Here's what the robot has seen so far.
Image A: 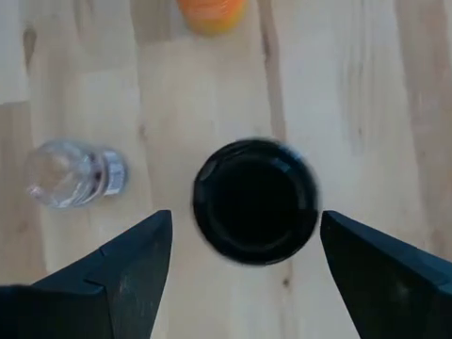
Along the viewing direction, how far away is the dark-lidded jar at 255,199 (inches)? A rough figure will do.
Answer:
4 inches
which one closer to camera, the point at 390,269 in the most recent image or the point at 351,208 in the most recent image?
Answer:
the point at 390,269 in the most recent image
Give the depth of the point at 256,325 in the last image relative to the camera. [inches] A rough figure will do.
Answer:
8 inches
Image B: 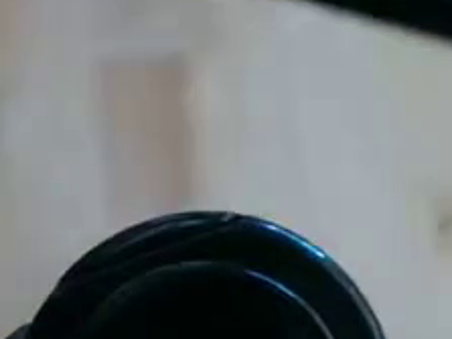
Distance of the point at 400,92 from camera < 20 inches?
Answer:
yes
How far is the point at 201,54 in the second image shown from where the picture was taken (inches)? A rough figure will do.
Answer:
9 inches
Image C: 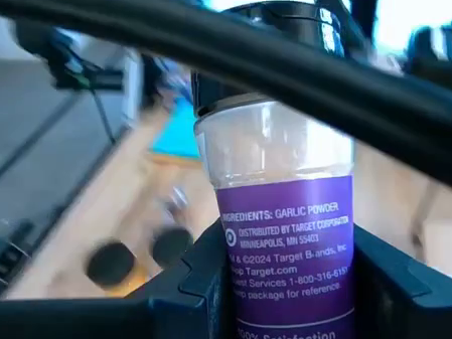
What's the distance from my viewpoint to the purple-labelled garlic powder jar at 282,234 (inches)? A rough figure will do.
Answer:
3 inches
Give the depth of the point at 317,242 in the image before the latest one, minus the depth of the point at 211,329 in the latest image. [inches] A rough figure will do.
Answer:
6 inches
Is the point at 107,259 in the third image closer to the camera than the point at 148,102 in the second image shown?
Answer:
no
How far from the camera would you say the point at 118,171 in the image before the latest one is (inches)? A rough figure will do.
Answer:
8 inches
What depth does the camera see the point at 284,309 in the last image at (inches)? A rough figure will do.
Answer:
3 inches
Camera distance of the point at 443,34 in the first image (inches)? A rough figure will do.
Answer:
8 inches
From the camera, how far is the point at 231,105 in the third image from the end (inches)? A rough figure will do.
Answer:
8 inches
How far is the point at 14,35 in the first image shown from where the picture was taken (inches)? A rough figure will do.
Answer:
9 inches
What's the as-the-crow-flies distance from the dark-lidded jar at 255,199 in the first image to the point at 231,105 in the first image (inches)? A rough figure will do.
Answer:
5 inches
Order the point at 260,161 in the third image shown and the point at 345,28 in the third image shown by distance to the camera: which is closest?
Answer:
the point at 260,161 in the third image shown
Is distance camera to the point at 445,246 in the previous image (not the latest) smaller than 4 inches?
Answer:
no
